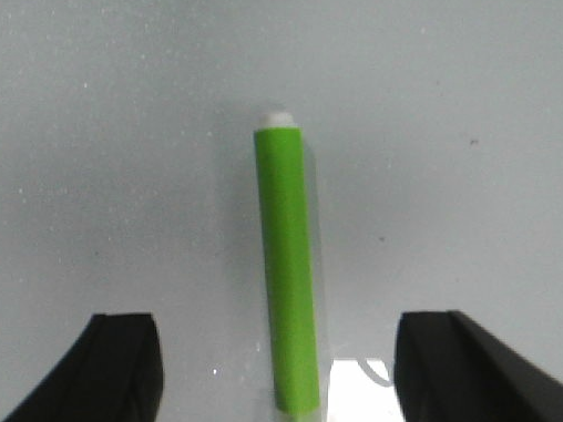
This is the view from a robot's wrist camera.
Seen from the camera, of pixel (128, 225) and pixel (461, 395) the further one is pixel (128, 225).
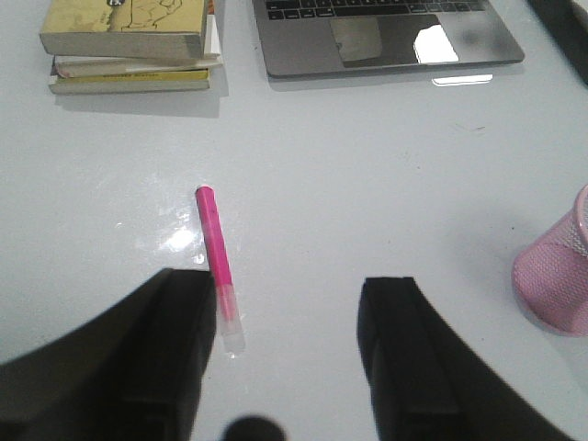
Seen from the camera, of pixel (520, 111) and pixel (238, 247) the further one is pixel (520, 111).
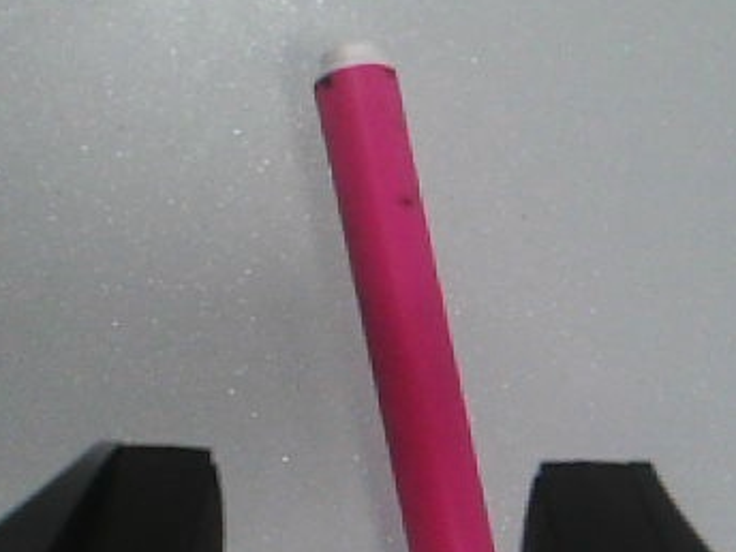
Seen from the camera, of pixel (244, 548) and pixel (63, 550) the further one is pixel (244, 548).
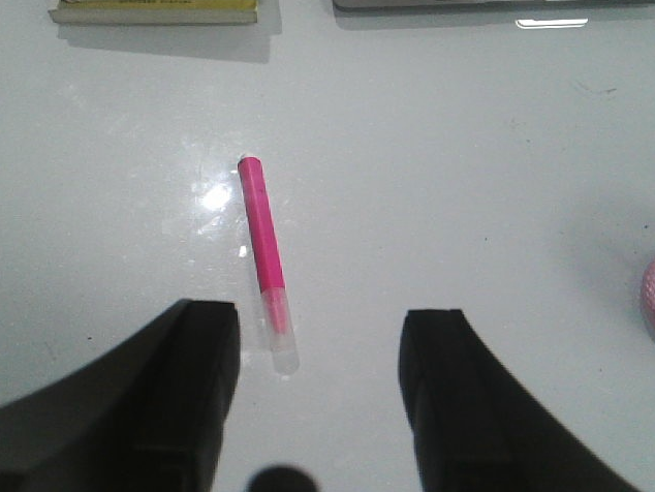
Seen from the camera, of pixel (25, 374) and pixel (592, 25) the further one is pixel (592, 25).
